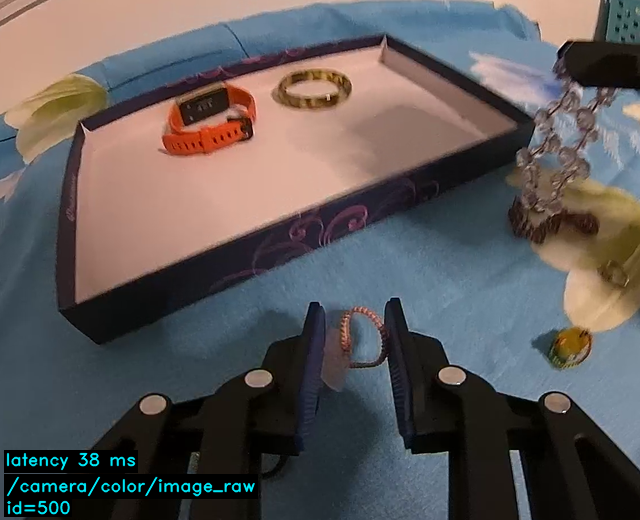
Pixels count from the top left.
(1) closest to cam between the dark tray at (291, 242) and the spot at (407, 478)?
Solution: Of the dark tray at (291, 242) and the spot at (407, 478), the lower depth value goes to the spot at (407, 478).
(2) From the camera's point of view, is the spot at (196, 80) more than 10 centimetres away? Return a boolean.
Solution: true
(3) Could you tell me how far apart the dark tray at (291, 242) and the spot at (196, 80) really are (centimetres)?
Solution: The spot at (196, 80) lies at a distance from the dark tray at (291, 242) of about 18.3 centimetres.
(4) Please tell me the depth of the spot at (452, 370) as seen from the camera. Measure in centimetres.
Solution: The camera sees the spot at (452, 370) at a depth of 8.0 centimetres.
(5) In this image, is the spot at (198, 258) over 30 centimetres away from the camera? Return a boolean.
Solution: false
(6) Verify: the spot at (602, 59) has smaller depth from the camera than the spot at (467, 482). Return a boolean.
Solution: false
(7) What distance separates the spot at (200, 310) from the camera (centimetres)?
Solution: In camera coordinates, the spot at (200, 310) has a depth of 15.3 centimetres.
